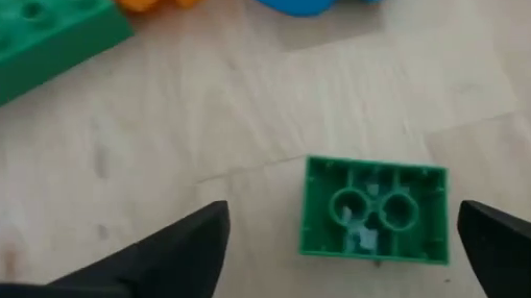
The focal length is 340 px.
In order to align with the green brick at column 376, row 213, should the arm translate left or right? right
